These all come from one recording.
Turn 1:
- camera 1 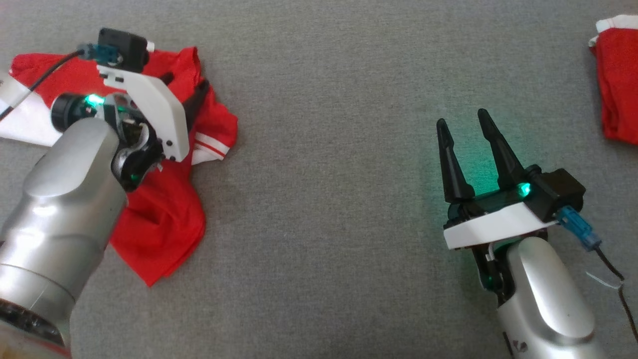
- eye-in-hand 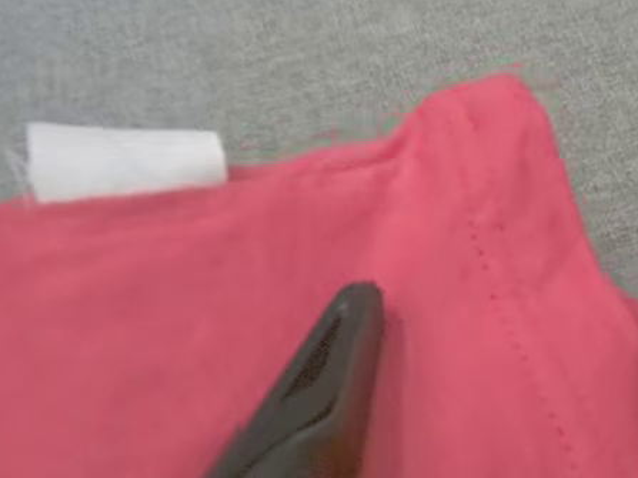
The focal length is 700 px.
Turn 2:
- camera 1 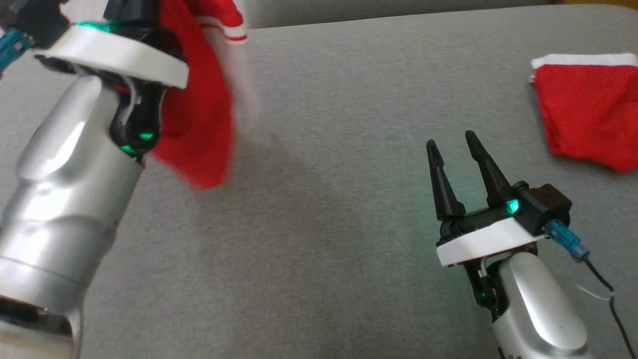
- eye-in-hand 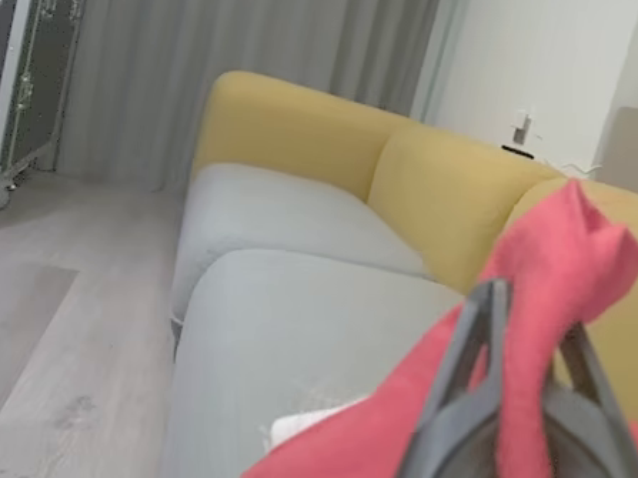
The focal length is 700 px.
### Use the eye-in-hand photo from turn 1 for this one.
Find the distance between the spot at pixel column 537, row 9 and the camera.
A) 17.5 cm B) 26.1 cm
A

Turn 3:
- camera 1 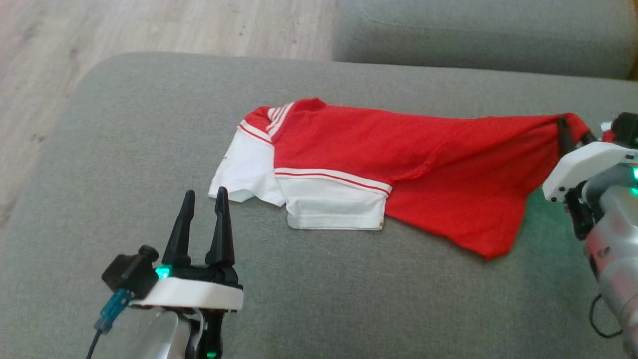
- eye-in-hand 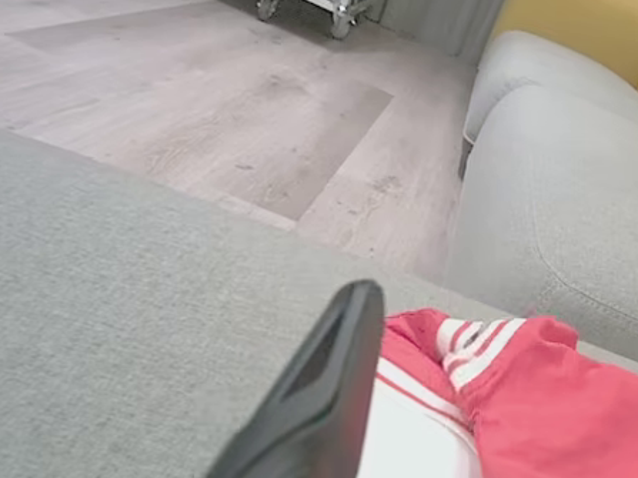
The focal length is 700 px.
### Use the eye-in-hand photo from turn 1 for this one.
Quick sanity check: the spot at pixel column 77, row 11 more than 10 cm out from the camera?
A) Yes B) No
A

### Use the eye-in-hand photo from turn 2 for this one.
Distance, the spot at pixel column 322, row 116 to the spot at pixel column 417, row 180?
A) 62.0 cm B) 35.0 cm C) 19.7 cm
A

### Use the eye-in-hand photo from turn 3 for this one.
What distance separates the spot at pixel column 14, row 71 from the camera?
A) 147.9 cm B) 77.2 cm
A

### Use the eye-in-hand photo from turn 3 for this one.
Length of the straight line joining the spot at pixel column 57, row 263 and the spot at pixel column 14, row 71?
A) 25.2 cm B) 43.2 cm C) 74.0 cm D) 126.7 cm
D

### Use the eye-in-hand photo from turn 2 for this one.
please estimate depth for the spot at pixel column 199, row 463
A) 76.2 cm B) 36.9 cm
A

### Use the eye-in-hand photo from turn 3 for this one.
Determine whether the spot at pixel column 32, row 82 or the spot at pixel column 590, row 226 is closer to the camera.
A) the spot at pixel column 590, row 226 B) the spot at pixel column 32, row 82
A

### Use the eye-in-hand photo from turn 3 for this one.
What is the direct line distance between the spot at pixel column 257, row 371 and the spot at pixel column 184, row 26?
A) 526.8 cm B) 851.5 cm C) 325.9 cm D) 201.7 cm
D

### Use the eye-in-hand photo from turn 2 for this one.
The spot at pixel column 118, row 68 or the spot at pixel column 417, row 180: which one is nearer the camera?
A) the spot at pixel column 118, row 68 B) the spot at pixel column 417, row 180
B

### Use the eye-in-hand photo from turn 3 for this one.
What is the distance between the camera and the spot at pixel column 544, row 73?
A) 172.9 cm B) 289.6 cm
A

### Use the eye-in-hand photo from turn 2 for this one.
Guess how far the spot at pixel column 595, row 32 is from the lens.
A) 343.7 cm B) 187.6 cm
B

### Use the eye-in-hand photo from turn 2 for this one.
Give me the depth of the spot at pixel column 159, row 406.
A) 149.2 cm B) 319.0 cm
A

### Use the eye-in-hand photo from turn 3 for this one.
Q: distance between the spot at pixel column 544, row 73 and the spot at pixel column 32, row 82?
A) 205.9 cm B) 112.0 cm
B

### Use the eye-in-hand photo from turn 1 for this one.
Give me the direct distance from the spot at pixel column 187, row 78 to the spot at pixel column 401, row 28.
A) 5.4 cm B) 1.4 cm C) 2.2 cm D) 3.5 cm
A

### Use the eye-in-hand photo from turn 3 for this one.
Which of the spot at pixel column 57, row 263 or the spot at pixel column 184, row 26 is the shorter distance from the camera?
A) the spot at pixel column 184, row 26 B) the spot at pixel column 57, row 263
B

